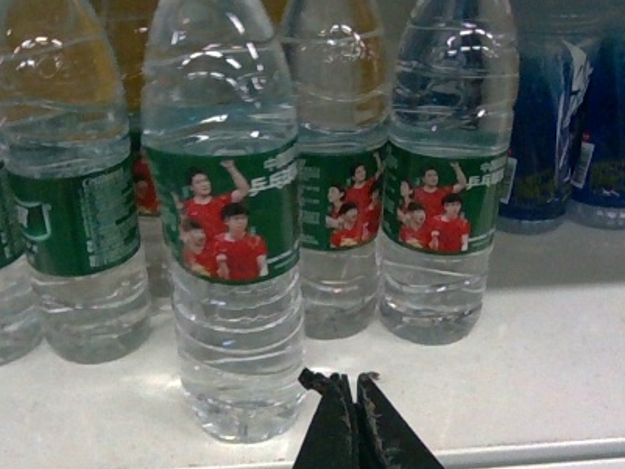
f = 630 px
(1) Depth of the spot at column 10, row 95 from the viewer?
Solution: About 28.5 cm
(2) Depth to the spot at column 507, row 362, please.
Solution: About 35.7 cm
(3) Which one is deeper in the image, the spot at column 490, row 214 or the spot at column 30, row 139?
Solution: The spot at column 490, row 214
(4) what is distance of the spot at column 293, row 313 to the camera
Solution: About 27.7 cm
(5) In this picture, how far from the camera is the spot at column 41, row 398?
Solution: About 32.2 cm
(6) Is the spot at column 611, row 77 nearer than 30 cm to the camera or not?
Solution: No
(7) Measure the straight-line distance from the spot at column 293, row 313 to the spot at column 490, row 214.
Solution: About 12.7 cm
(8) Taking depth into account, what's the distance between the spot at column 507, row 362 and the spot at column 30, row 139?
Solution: About 27.8 cm
